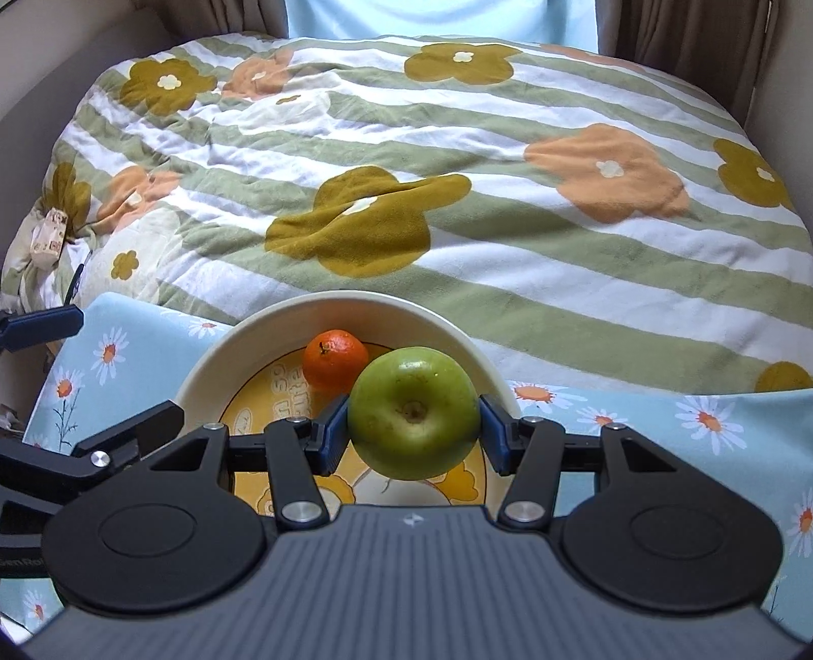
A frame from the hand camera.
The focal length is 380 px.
**What's the grasp width for the green apple at 413,406? Answer in a sentence.**
The physical width of the green apple at 413,406 comes out to 1.6 in.

**what is distance of the flowered bedspread at 577,207 to the camera
Answer in a sentence.**
From the lens, the flowered bedspread at 577,207 is about 18.7 in away.

**For this image, determine the depth of the green apple at 413,406. Tell me briefly.**
The green apple at 413,406 sits 4.5 in from the camera.

**Calculate the distance from the flowered bedspread at 577,207 to the green apple at 413,406. Answer in a sentence.**
The flowered bedspread at 577,207 and the green apple at 413,406 sit about 18.2 in from each other.

